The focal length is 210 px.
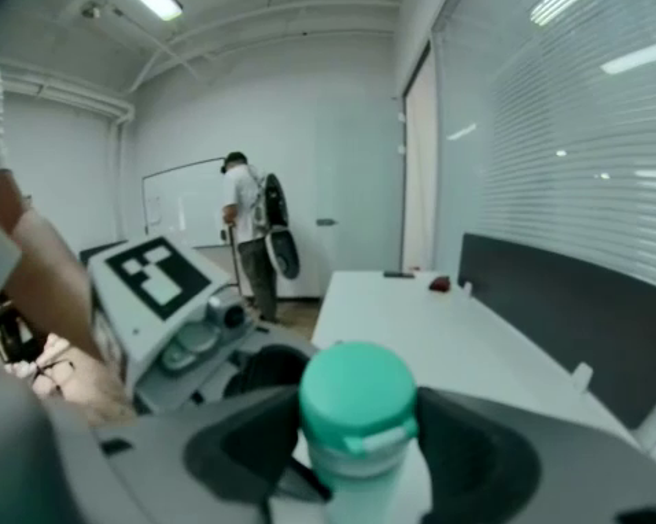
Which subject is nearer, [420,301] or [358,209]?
[420,301]

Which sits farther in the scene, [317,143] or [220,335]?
[317,143]

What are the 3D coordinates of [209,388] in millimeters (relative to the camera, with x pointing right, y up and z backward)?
(-71, -71, -100)

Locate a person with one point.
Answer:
(242, 233)

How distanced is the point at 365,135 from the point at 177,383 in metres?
2.41

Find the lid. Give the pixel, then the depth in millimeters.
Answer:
(356, 390), 75 millimeters

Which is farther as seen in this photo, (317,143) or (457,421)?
(317,143)

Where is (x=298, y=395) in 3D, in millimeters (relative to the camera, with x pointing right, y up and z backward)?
(-15, -60, -82)

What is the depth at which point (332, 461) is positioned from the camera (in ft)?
0.22

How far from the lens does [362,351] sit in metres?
0.09

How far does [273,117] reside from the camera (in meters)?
2.25

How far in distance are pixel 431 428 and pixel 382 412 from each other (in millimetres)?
24

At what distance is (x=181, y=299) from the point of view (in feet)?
0.36

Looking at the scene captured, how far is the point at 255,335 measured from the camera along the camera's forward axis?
156 millimetres

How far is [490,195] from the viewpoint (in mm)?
636

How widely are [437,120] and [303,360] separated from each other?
1.50 meters

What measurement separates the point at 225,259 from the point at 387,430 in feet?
9.66

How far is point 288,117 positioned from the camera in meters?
2.23

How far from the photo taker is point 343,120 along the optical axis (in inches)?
78.71
